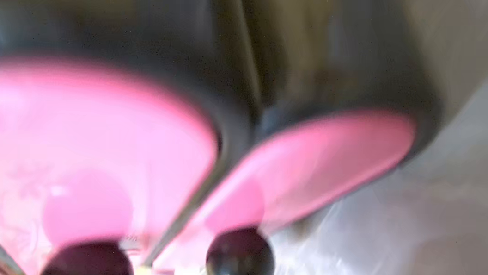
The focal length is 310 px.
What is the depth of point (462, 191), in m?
0.089
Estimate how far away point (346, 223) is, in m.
0.128
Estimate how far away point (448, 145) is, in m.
0.093
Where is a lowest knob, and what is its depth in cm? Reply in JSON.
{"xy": [239, 264], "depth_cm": 12.9}
